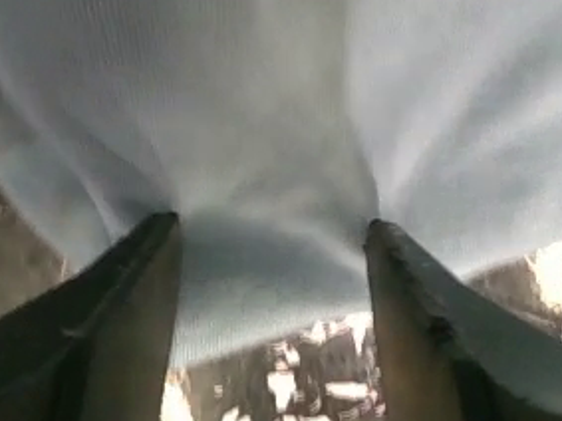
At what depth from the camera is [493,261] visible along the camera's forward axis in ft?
0.537

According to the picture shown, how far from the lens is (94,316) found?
93mm

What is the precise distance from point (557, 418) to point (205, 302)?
116 millimetres

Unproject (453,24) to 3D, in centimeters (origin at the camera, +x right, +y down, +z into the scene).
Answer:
(2.8, -3.0, 12.1)

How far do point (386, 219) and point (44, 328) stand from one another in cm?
7.9

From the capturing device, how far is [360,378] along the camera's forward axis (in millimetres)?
216

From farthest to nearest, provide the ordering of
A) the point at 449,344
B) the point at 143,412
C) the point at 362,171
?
1. the point at 362,171
2. the point at 143,412
3. the point at 449,344

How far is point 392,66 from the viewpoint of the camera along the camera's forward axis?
124mm

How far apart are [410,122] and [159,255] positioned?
0.156ft

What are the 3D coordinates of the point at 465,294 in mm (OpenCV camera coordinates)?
(24, 11, 104)

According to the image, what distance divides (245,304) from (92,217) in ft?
0.122

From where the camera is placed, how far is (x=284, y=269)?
0.516 feet

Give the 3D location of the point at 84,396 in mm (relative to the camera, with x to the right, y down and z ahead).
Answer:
(-20, 19, 80)

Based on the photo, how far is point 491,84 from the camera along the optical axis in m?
0.130

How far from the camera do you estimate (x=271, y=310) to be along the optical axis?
164 mm

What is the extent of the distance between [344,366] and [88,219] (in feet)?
0.308

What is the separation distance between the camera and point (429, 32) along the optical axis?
4.77 inches

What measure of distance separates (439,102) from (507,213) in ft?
0.114

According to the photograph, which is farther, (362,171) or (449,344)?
(362,171)

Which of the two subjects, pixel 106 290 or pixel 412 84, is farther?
pixel 412 84

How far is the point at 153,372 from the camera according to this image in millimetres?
120

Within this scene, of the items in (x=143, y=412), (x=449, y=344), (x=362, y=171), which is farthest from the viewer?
(x=362, y=171)
